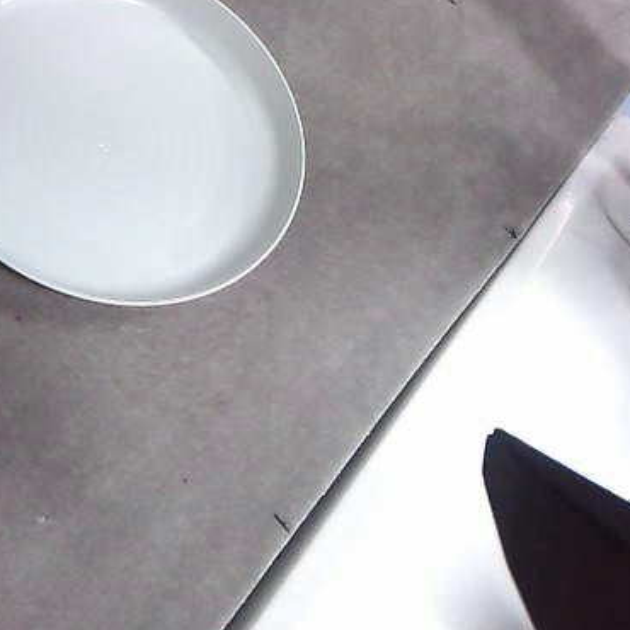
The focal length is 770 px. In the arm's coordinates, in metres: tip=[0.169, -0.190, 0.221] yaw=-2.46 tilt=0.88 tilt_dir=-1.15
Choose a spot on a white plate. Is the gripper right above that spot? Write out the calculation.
White plate: at (106, 123)
Spot straight below the gripper: (63, 582)
Offset right in the image ≈ -0.001 m
Offset up in the image ≈ 0.202 m
Image right, in the arm's axes = (cos(yaw), sin(yaw)) = (cos(-2.46), sin(-2.46)) = (-0.777, -0.630)
Image up, in the arm's axes = (-sin(yaw), cos(yaw)) = (0.630, -0.777)
Move = offset right · image right + offset up · image up = -0.001 · (-0.777, -0.630) + 0.202 · (0.630, -0.777) = (0.128, -0.156) m
Goal = tip + move = (0.169, -0.190) + (0.128, -0.156) = (0.297, -0.346) m
Length of the move = √(0.128² + (-0.156)²) = 0.202 m
Lined up (within 0.02 m)? 0.202 ≥ 0.02, so no
